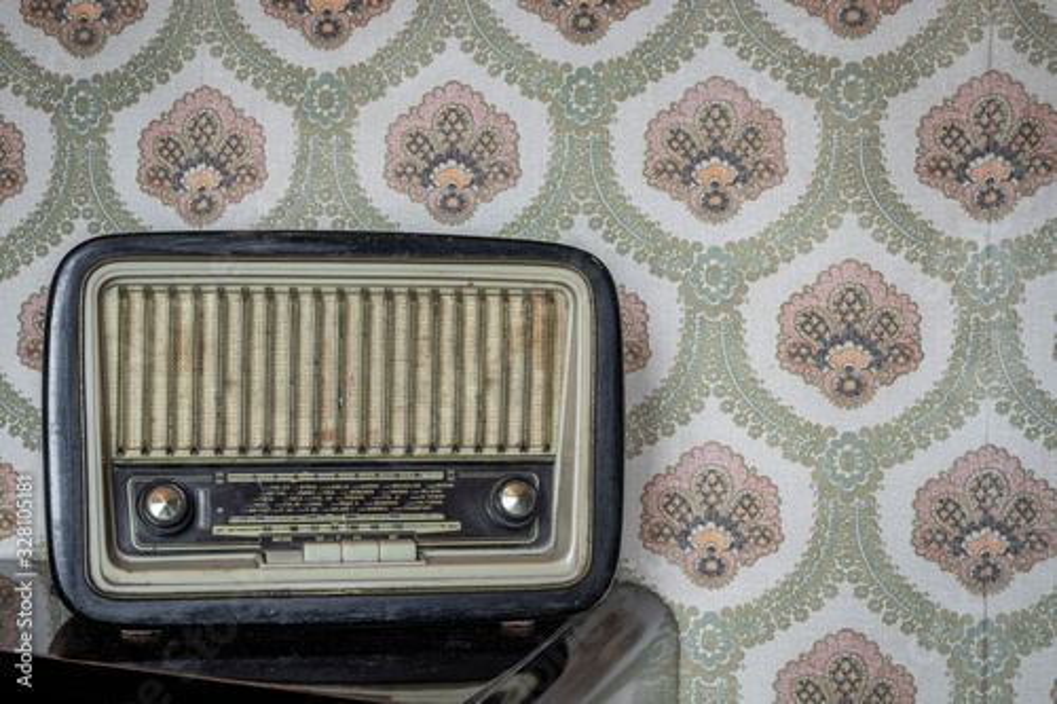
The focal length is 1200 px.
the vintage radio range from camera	84cm
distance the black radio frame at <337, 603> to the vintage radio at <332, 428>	12cm
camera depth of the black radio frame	82cm
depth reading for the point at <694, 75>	97cm
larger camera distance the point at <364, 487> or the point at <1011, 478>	the point at <1011, 478>
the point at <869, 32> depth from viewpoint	98cm
